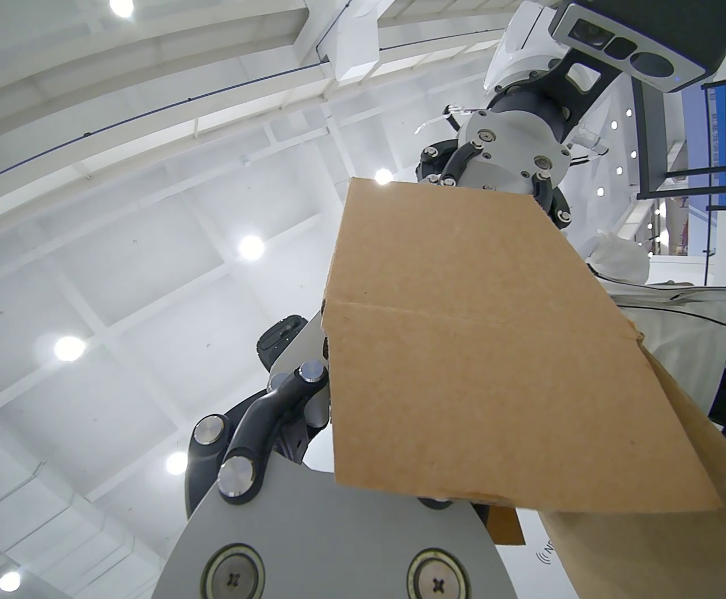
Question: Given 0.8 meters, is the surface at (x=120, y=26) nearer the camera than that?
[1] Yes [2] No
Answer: 2

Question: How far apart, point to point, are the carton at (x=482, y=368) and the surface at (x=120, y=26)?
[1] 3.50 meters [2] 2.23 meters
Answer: 1

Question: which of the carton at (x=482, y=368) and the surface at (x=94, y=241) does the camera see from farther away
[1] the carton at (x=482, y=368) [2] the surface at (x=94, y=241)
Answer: 2

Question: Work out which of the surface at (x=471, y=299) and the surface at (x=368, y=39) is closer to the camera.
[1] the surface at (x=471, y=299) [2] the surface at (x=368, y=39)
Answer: 1

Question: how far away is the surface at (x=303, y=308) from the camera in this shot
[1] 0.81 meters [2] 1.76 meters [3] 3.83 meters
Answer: 3

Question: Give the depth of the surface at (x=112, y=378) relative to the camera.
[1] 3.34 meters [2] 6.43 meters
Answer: 1

